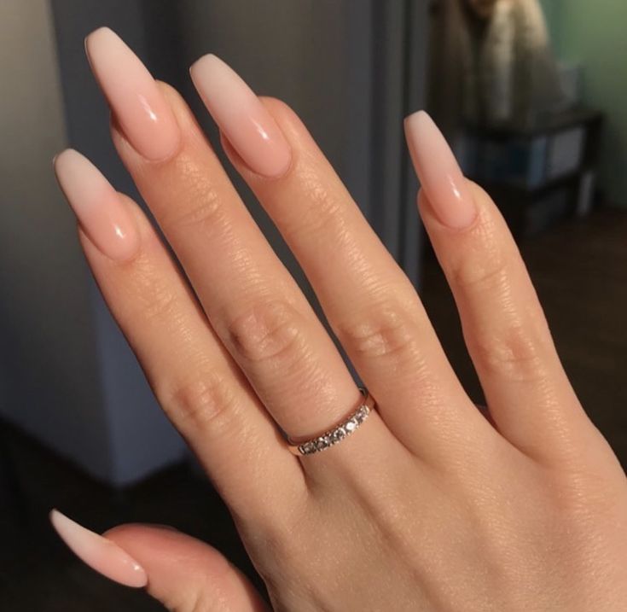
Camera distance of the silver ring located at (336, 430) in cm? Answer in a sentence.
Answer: It's about 22.4 cm away.
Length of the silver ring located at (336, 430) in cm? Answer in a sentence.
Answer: It's about 1.9 cm long.
